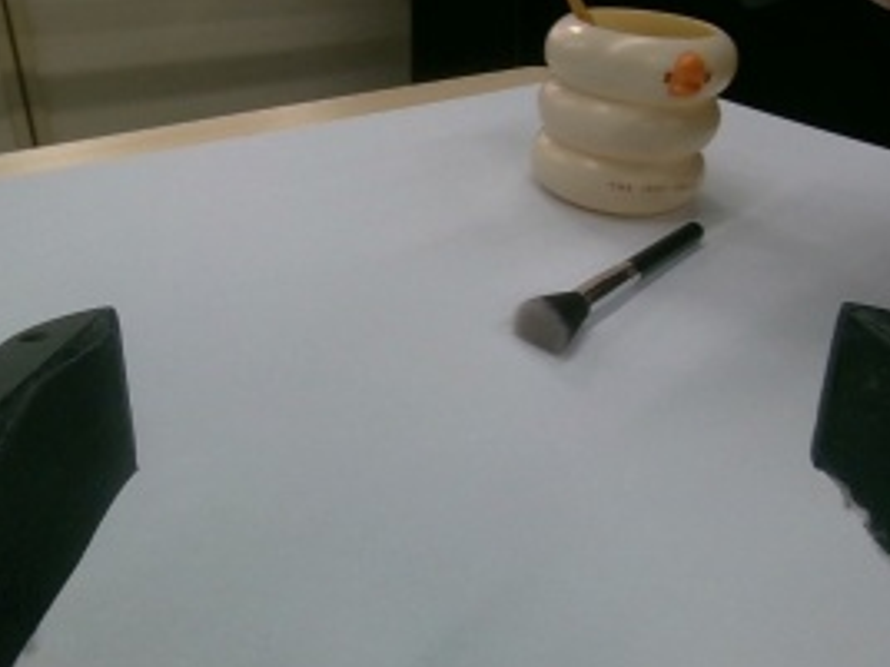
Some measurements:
(1) Is the cup at x=639, y=61 small enough across to fit a 0.2 meters opening?
[a] Yes [b] No
Solution: a
(2) What distance separates the makeup brush at x=552, y=313 from the camera?
[a] 0.469 meters [b] 0.109 meters [c] 0.288 meters [d] 0.177 meters
Solution: c
